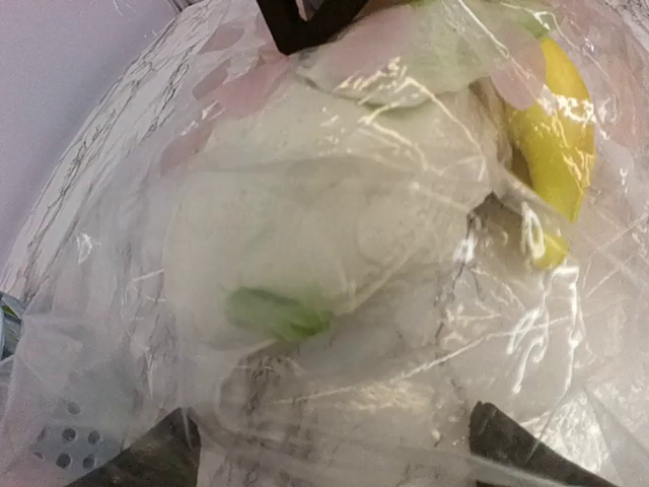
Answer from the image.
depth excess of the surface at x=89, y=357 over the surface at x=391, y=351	0.050 meters
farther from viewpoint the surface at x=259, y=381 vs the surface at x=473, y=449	the surface at x=259, y=381
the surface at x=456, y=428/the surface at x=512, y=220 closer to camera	the surface at x=456, y=428
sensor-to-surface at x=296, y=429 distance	0.119 meters
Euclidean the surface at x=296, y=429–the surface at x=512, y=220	0.117 meters
